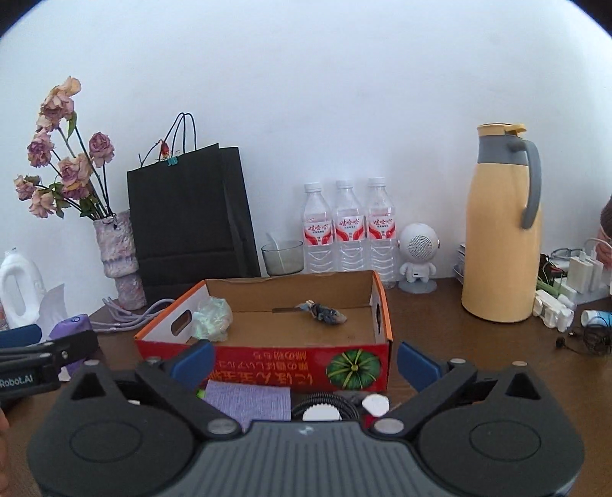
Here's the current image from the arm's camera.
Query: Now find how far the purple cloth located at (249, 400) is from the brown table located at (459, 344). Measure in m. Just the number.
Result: 0.289
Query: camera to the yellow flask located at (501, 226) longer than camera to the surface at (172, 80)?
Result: No
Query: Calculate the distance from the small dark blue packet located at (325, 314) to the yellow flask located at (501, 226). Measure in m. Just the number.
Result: 0.303
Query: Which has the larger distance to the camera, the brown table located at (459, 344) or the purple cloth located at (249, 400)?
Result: brown table
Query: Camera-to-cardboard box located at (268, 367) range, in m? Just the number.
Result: 0.300
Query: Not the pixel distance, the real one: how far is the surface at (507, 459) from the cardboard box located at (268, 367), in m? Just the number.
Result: 0.283
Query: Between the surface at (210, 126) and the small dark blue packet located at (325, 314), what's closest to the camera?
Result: small dark blue packet located at (325, 314)
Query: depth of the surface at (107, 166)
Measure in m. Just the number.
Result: 0.593
